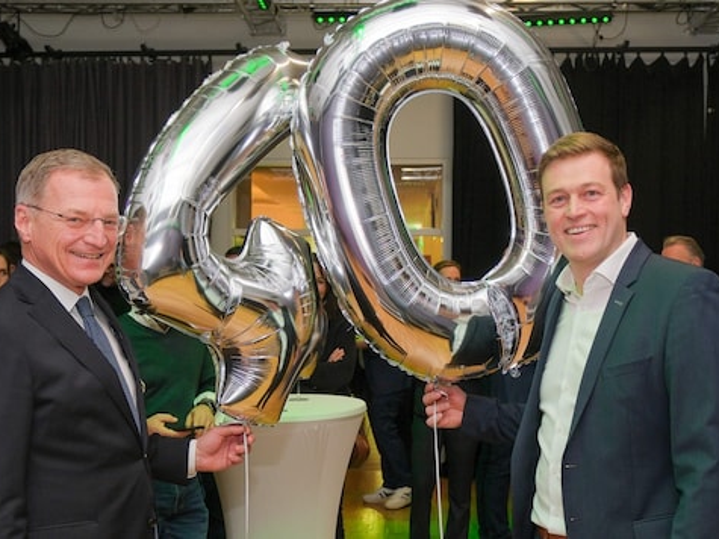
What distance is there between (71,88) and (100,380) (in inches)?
252

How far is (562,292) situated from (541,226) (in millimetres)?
132

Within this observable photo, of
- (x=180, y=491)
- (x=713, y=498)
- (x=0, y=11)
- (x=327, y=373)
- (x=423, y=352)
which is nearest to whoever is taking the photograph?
(x=713, y=498)

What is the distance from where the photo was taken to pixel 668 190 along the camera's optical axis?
729cm

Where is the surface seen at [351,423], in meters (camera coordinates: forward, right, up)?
(3.42, -0.03, -0.59)

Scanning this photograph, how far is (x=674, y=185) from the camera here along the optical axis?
7282 millimetres

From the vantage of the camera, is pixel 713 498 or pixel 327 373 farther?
pixel 327 373

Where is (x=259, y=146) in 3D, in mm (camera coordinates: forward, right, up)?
(1667, -187, 231)

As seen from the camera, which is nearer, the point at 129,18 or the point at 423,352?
the point at 423,352

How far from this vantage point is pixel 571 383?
1.56m

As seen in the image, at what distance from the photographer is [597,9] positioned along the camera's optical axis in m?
7.00

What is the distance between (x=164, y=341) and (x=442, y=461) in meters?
3.13

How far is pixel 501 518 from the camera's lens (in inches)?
168

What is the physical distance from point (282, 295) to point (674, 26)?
678cm

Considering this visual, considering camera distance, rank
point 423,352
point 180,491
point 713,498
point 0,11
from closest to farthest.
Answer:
point 713,498 < point 423,352 < point 180,491 < point 0,11

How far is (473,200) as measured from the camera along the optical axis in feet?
24.1

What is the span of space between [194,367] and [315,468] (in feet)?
2.30

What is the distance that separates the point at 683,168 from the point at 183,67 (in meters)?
4.15

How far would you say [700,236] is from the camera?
726 centimetres

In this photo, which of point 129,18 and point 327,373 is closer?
point 327,373

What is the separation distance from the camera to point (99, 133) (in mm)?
7287

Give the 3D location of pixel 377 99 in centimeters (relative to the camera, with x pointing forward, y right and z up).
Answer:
(158, 3, 30)

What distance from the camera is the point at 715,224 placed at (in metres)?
7.26
